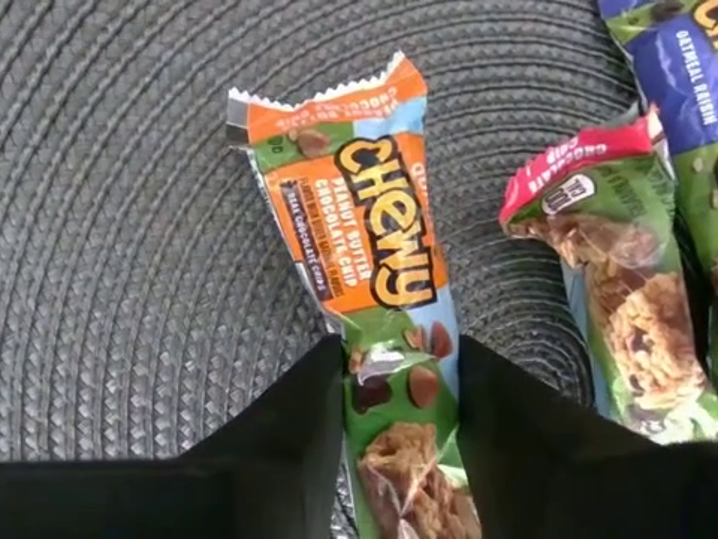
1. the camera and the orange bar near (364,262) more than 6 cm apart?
Yes.
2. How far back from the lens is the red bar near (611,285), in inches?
4.1 in.
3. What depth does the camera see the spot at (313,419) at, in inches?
2.7 in.
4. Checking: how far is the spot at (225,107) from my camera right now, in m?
0.112 m.
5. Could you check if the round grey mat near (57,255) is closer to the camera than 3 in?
No.
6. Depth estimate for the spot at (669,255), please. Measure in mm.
102 mm.
